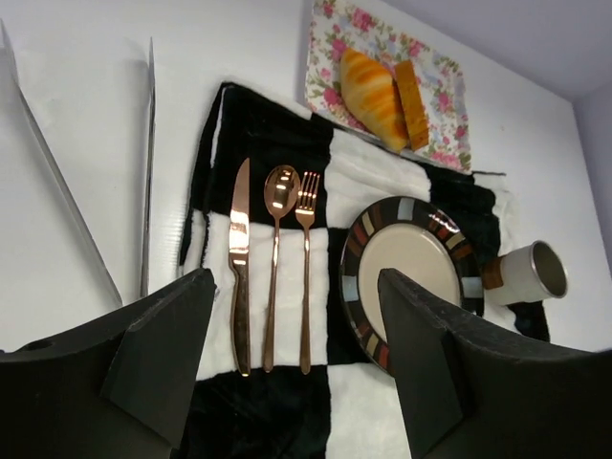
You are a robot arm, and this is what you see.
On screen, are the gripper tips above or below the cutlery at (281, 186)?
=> below
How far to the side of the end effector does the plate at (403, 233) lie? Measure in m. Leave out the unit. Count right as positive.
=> 0.124
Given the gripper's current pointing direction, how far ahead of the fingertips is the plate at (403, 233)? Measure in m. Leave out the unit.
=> 0.213
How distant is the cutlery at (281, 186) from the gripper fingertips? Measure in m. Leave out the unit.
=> 0.250
